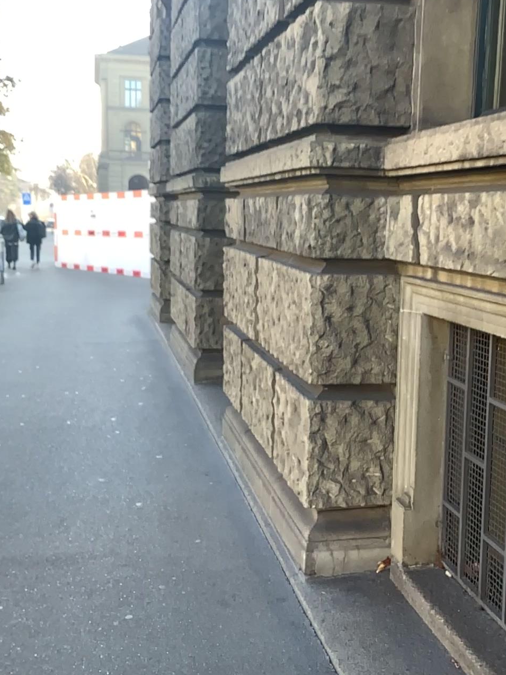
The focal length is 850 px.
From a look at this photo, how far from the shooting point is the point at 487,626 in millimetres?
2840

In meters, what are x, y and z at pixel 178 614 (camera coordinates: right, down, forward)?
(-0.28, 1.04, 3.22)

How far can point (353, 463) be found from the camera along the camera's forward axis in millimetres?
3418

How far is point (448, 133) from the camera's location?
2.61m

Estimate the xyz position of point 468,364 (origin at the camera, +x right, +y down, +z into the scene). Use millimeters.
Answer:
(780, 96, 3048)

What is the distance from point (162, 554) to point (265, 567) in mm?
476

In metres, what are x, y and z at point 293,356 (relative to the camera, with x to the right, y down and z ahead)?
(0.18, 0.08, 3.71)

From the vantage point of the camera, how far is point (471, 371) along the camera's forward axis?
9.96 feet

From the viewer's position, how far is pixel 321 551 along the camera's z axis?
3501 mm

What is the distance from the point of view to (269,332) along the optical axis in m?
4.06

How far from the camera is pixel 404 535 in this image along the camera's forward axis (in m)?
3.33

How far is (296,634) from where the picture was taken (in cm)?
304

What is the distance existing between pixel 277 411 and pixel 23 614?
4.50ft

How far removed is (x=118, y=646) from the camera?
2994 millimetres
